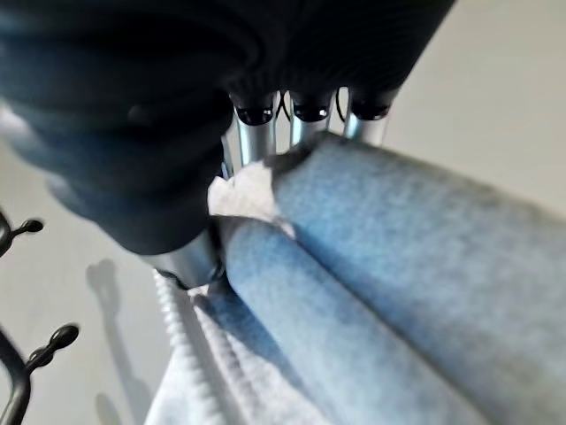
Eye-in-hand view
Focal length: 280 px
Let me check the distance from the surface at [396, 279] to the surface at [449, 299]. Tell me briefly.
Answer:
The distance is about 0.4 inches.
Let me check the distance from the surface at [239, 279] to the surface at [520, 261]. Tell me briefly.
Answer:
The distance is about 2.8 inches.
Let me check the distance from the surface at [412, 168] to the surface at [374, 167]. Tell me briefly.
Answer:
The distance is about 0.4 inches.
How far does the surface at [239, 279] lie from the point of view of this shot? Tell me briefly.
Answer:
Close to 3.5 inches.
